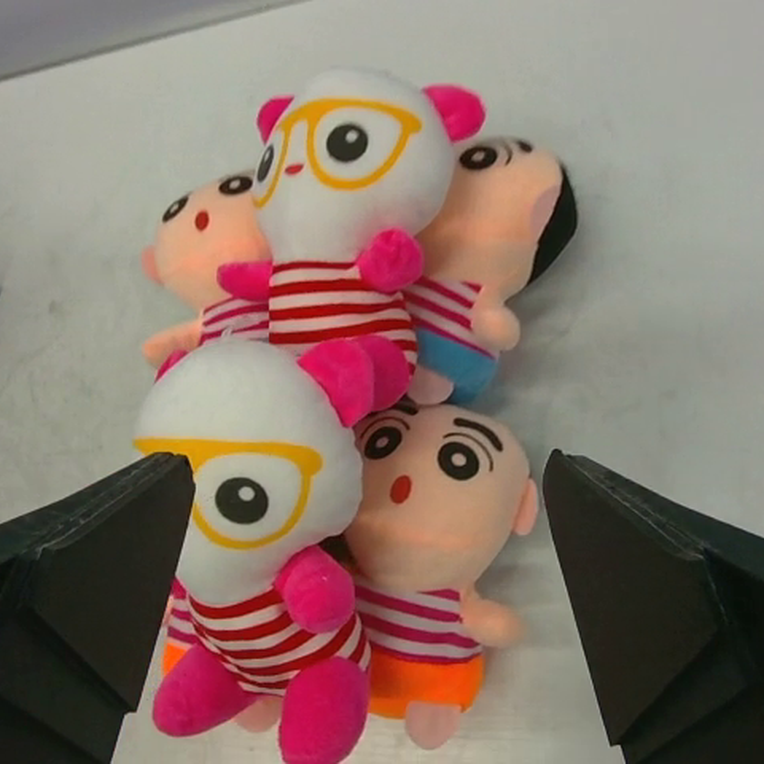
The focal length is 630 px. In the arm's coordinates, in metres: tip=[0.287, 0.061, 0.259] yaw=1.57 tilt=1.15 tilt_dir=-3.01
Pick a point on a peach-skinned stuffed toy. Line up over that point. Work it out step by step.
Peach-skinned stuffed toy: pixel (451, 489)
Going straight down, the gripper lands at: (458, 505)
Gap right in the image ≈ -0.003 m
Gap up in the image ≈ 0.007 m
Image right, in the arm's axes = (cos(yaw), sin(yaw)) = (cos(1.57), sin(1.57)) = (0.001, 1.000)
Image up, in the arm's axes = (-sin(yaw), cos(yaw)) = (-1.000, 0.001)
Move = gap right × image right + gap up × image up = -0.003 × (0.001, 1.000) + 0.007 × (-1.000, 0.001) = (-0.007, -0.003) m
New position = tip + move = (0.287, 0.061) + (-0.007, -0.003) = (0.280, 0.058) m
Distance to move = √((-0.007)² + (-0.003)²) = 0.008 m
Already lined up (within 0.02 m)? 0.008 < 0.02, so yes
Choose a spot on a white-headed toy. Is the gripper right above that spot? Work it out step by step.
White-headed toy: pixel (272, 629)
Going straight down, the gripper lands at: (458, 505)
Gap right in the image ≈ -0.076 m
Gap up in the image ≈ -0.056 m
Image right, in the arm's axes = (cos(yaw), sin(yaw)) = (cos(1.57), sin(1.57)) = (0.001, 1.000)
Image up, in the arm's axes = (-sin(yaw), cos(yaw)) = (-1.000, 0.001)
Move = gap right × image right + gap up × image up = -0.076 × (0.001, 1.000) + (-0.056) × (-1.000, 0.001) = (0.056, -0.076) m
New position = tip + move = (0.287, 0.061) + (0.056, -0.076) = (0.343, -0.015) m
Distance to move = √(0.056² + (-0.076)²) = 0.094 m
Lined up (within 0.02 m)? 0.094 ≥ 0.02, so no
